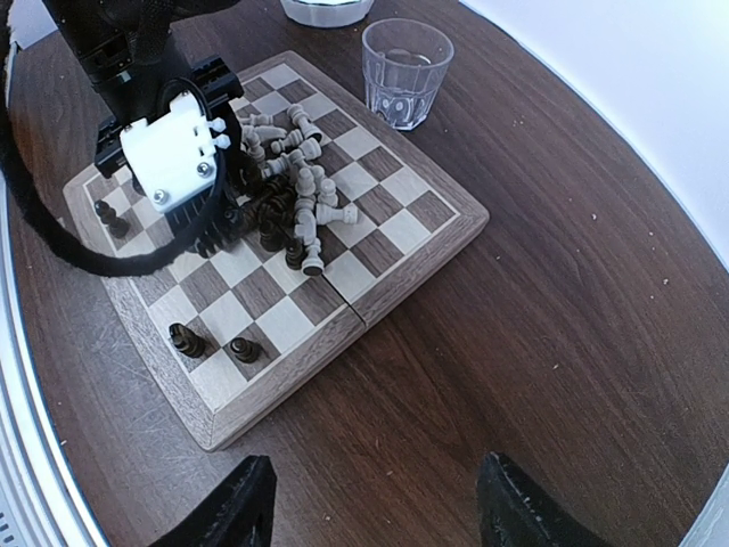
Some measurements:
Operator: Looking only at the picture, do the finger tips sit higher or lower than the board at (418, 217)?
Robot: Lower.
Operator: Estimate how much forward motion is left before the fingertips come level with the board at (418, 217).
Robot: 23.5 cm.
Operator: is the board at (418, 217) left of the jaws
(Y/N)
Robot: N.
